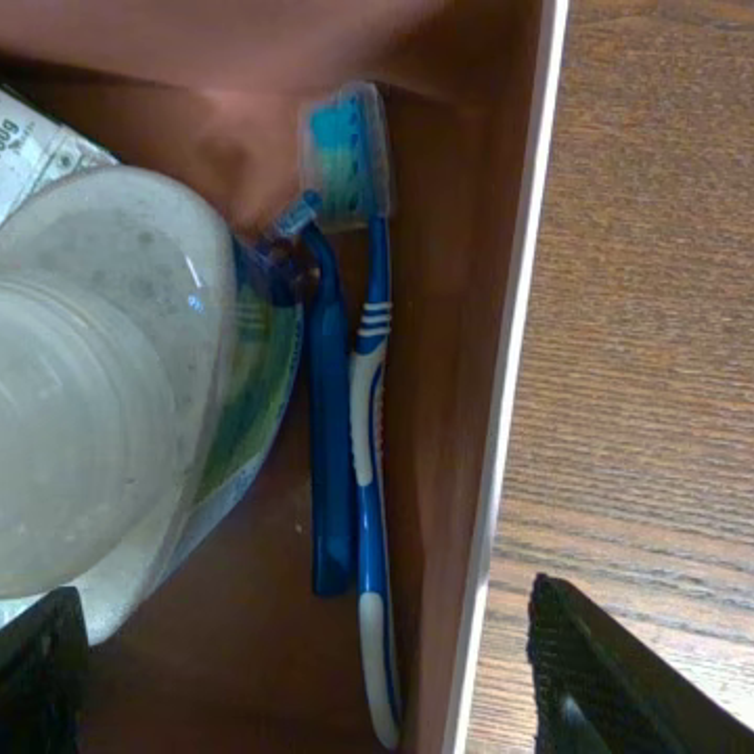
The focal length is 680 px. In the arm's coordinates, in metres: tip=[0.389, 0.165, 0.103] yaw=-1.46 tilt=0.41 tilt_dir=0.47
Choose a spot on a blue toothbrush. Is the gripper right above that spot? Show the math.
Blue toothbrush: at (346, 166)
Where the gripper would land: (339, 482)
Gap right in the picture ≈ 0.002 m
Gap up in the picture ≈ 0.088 m
Picture right, in the arm's axes = (cos(yaw), sin(yaw)) = (cos(-1.46), sin(-1.46)) = (0.111, -0.994)
Picture up, in the arm's axes = (-sin(yaw), cos(yaw)) = (0.994, 0.111)
Move = gap right × picture right + gap up × picture up = 0.002 × (0.111, -0.994) + 0.088 × (0.994, 0.111) = (0.088, 0.008) m
Goal = tip + move = (0.389, 0.165) + (0.088, 0.008) = (0.477, 0.173) m
Distance to move = √(0.088² + 0.008²) = 0.088 m
Lined up (within 0.02 m)? 0.088 ≥ 0.02, so no
